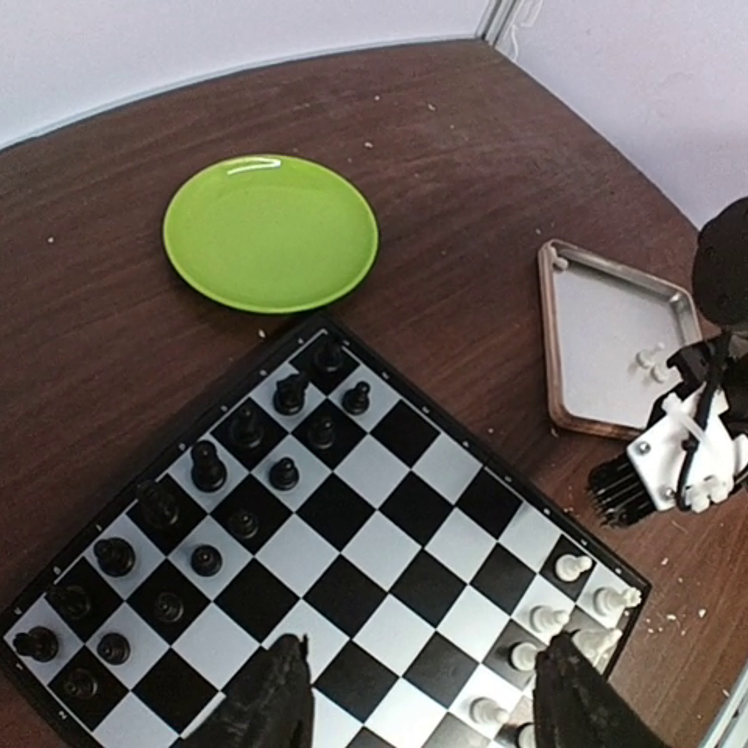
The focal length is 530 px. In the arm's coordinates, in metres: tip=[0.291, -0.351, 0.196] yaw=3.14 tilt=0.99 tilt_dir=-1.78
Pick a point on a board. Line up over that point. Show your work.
Board: at (410, 552)
Going straight down, the gripper lands at: (320, 662)
Error right in the image ≈ 0.043 m
Error up in the image ≈ 0.061 m
Image right, in the arm's axes = (cos(yaw), sin(yaw)) = (cos(3.14), sin(3.14)) = (-1.000, 0.002)
Image up, in the arm's axes = (-sin(yaw), cos(yaw)) = (-0.002, -1.000)
Move = error right · image right + error up · image up = 0.043 · (-1.000, 0.002) + 0.061 · (-0.002, -1.000) = (-0.043, -0.061) m
New position = tip + move = (0.291, -0.351) + (-0.043, -0.061) = (0.248, -0.412) m
Distance to move = √((-0.043)² + (-0.061)²) = 0.075 m
Lined up already (within 0.02 m)? 0.075 ≥ 0.02, so no
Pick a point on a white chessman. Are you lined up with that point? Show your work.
White chessman: at (611, 600)
Going straight down, the gripper lands at: (320, 662)
Error right in the image ≈ 0.169 m
Error up in the image ≈ 0.034 m
Image right, in the arm's axes = (cos(yaw), sin(yaw)) = (cos(3.14), sin(3.14)) = (-1.000, 0.002)
Image up, in the arm's axes = (-sin(yaw), cos(yaw)) = (-0.002, -1.000)
Move = error right · image right + error up · image up = 0.169 · (-1.000, 0.002) + 0.034 · (-0.002, -1.000) = (-0.169, -0.034) m
New position = tip + move = (0.291, -0.351) + (-0.169, -0.034) = (0.122, -0.385) m
Distance to move = √((-0.169)² + (-0.034)²) = 0.172 m
Lined up (within 0.02 m)? 0.172 ≥ 0.02, so no
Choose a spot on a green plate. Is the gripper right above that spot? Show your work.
Green plate: at (271, 234)
Going straight down, the gripper lands at: (320, 662)
Error right in the image ≈ -0.062 m
Error up in the image ≈ 0.270 m
Image right, in the arm's axes = (cos(yaw), sin(yaw)) = (cos(3.14), sin(3.14)) = (-1.000, 0.002)
Image up, in the arm's axes = (-sin(yaw), cos(yaw)) = (-0.002, -1.000)
Move = error right · image right + error up · image up = -0.062 · (-1.000, 0.002) + 0.270 · (-0.002, -1.000) = (0.061, -0.270) m
New position = tip + move = (0.291, -0.351) + (0.061, -0.270) = (0.352, -0.621) m
Distance to move = √(0.061² + (-0.270)²) = 0.277 m
Lined up (within 0.02 m)? 0.277 ≥ 0.02, so no
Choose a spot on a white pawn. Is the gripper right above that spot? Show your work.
White pawn: at (569, 568)
Going straight down, the gripper lands at: (320, 662)
Error right in the image ≈ 0.139 m
Error up in the image ≈ 0.055 m
Image right, in the arm's axes = (cos(yaw), sin(yaw)) = (cos(3.14), sin(3.14)) = (-1.000, 0.002)
Image up, in the arm's axes = (-sin(yaw), cos(yaw)) = (-0.002, -1.000)
Move = error right · image right + error up · image up = 0.139 · (-1.000, 0.002) + 0.055 · (-0.002, -1.000) = (-0.139, -0.055) m
New position = tip + move = (0.291, -0.351) + (-0.139, -0.055) = (0.152, -0.406) m
Distance to move = √((-0.139)² + (-0.055)²) = 0.149 m
Lined up (within 0.02 m)? 0.149 ≥ 0.02, so no
